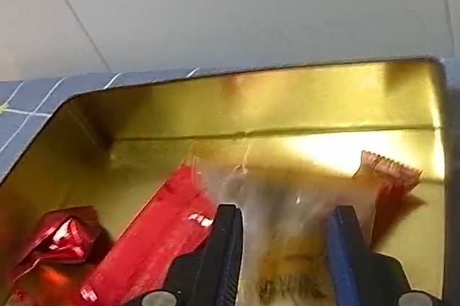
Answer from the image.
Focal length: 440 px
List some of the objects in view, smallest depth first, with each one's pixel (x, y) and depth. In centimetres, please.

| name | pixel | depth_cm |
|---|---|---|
| red snack packet | [394, 180] | 21.4 |
| red snack packet | [72, 235] | 24.1 |

